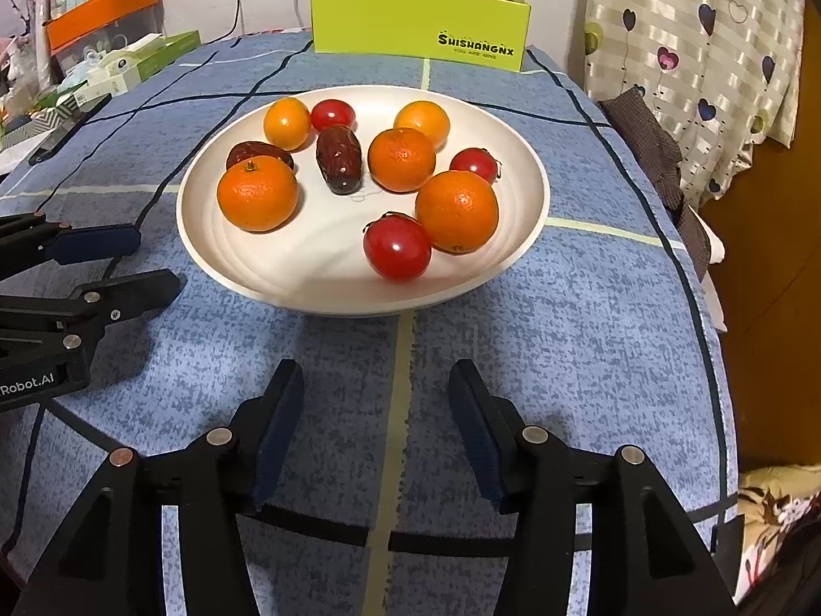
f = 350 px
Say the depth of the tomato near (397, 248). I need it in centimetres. 13.4 cm
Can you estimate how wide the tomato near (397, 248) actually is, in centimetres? 2.6 cm
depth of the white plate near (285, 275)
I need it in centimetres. 15.0 cm
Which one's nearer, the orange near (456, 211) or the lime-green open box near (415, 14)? The orange
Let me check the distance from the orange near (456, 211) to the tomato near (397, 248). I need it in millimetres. 28 mm
